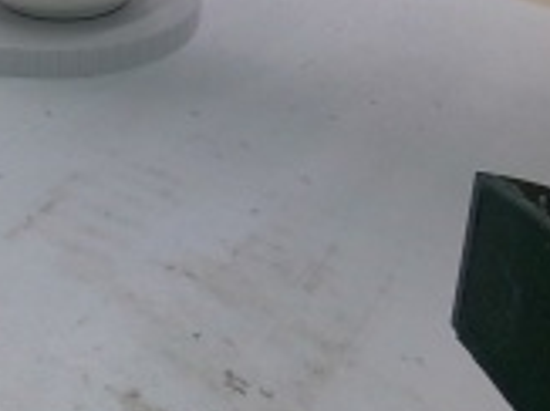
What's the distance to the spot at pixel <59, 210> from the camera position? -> 26.9 cm
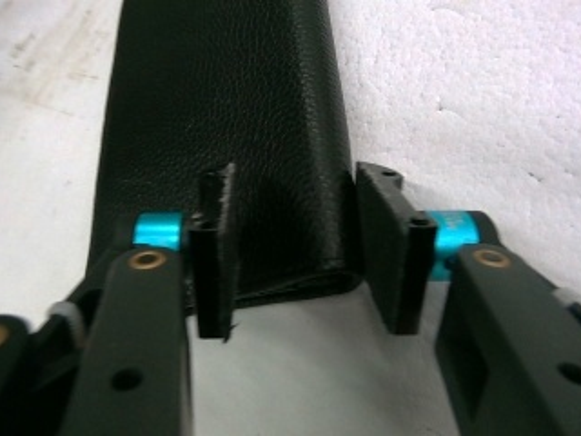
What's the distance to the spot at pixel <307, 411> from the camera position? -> 9.9 cm
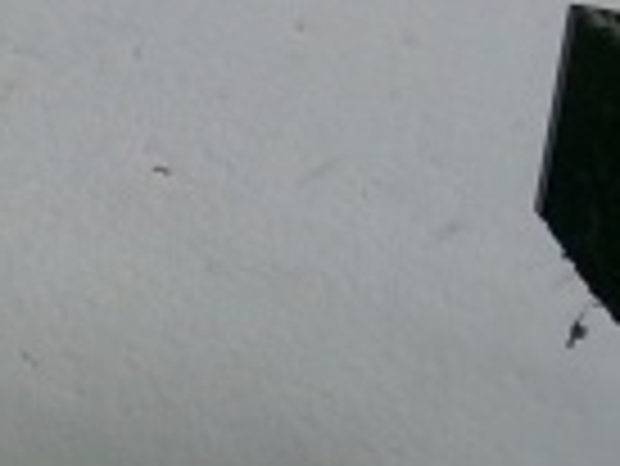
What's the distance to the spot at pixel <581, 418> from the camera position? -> 17.4 cm
